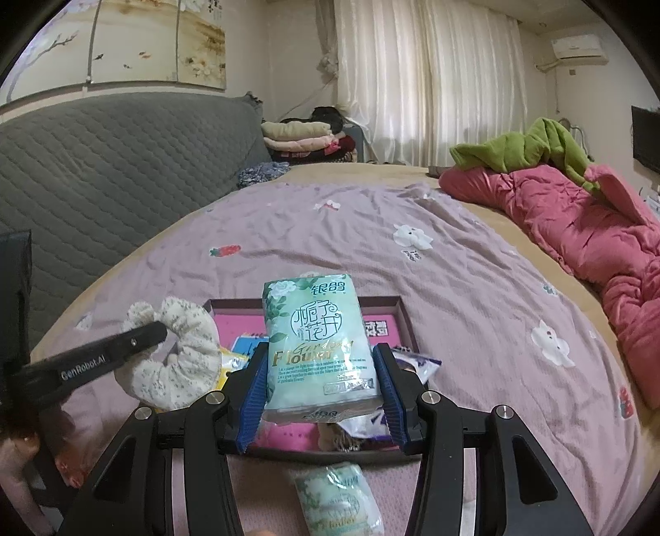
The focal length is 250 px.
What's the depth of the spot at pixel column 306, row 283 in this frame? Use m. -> ~0.133 m
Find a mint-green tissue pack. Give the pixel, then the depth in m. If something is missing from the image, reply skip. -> column 318, row 342, 0.107 m
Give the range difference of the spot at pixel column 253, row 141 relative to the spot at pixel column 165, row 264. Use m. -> ~0.887 m
